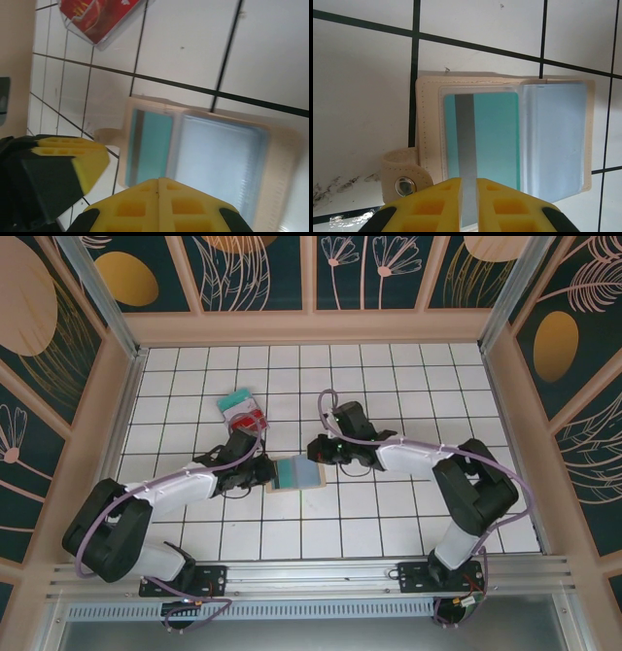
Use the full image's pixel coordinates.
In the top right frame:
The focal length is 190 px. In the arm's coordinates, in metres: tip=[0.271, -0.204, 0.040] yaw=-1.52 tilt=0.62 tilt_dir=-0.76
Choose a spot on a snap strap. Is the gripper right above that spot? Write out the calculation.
Snap strap: pixel (402, 181)
Spot straight below the gripper: (450, 171)
Error right in the picture: about -0.031 m
Error up in the picture: about 0.006 m, after correcting for the viewing angle (in raw pixels, the point is below the landing spot)
Picture right, in the arm's axes = (cos(yaw), sin(yaw)) = (cos(-1.52), sin(-1.52)) = (0.051, -0.999)
Picture up, in the arm's axes = (-sin(yaw), cos(yaw)) = (0.999, 0.051)
Move = error right * picture right + error up * picture up = -0.031 * (0.051, -0.999) + 0.006 * (0.999, 0.051) = (0.004, 0.031) m
Goal = tip + move = (0.271, -0.204) + (0.004, 0.031) = (0.275, -0.173) m
Distance to move = sqrt(0.004^2 + 0.031^2) = 0.031 m
Lined up (within 0.02 m)? 0.031 >= 0.02, so no
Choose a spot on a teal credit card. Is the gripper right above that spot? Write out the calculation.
Teal credit card: pixel (494, 140)
Spot straight below the gripper: (450, 171)
Error right in the picture: about 0.031 m
Error up in the picture: about 0.017 m
Picture right, in the arm's axes = (cos(yaw), sin(yaw)) = (cos(-1.52), sin(-1.52)) = (0.051, -0.999)
Picture up, in the arm's axes = (-sin(yaw), cos(yaw)) = (0.999, 0.051)
Move = error right * picture right + error up * picture up = 0.031 * (0.051, -0.999) + 0.017 * (0.999, 0.051) = (0.019, -0.030) m
Goal = tip + move = (0.271, -0.204) + (0.019, -0.030) = (0.290, -0.234) m
Distance to move = sqrt(0.019^2 + (-0.030)^2) = 0.036 m
Lined up (within 0.02 m)? 0.036 >= 0.02, so no
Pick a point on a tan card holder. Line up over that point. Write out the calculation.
Tan card holder: pixel (426, 125)
Spot straight below the gripper: (450, 171)
Error right in the picture: about -0.014 m
Error up in the picture: about 0.029 m
Picture right, in the arm's axes = (cos(yaw), sin(yaw)) = (cos(-1.52), sin(-1.52)) = (0.051, -0.999)
Picture up, in the arm's axes = (-sin(yaw), cos(yaw)) = (0.999, 0.051)
Move = error right * picture right + error up * picture up = -0.014 * (0.051, -0.999) + 0.029 * (0.999, 0.051) = (0.028, 0.015) m
Goal = tip + move = (0.271, -0.204) + (0.028, 0.015) = (0.299, -0.189) m
Distance to move = sqrt(0.028^2 + 0.015^2) = 0.032 m
Lined up before moving (within 0.02 m)? 0.032 >= 0.02, so no
